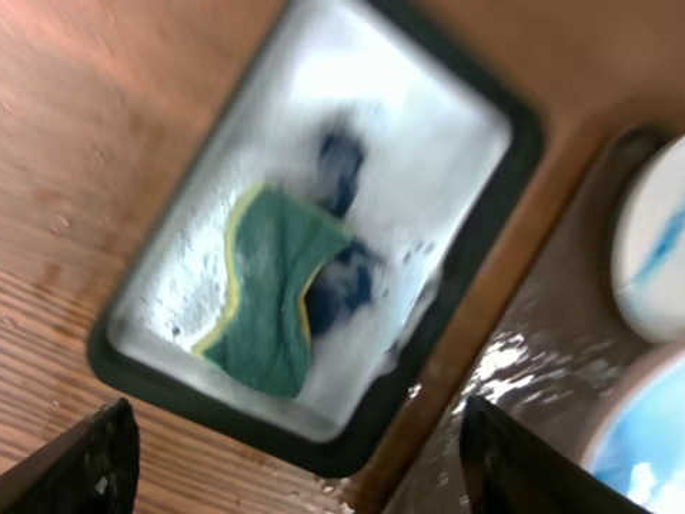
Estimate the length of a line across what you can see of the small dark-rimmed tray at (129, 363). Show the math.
Physical size ≈ 29.4 cm
Edge pixels: (210, 427), (444, 34)
Apparent size = sqrt((444 - 210)^2 + (427 - 34)^2) = 457 px
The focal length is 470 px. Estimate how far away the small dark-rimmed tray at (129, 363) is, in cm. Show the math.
Distance from the camera = focal length * physical size / apparent size = 470 * 29.4 / 457 = 30.2 cm
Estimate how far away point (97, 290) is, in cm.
27.3
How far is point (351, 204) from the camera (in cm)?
30.1
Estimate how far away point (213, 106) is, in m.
0.276
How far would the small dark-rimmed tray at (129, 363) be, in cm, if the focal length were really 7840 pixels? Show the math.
Distance from the camera = focal length * physical size / apparent size = 7840 * 29.4 / 457 = 504.4 cm
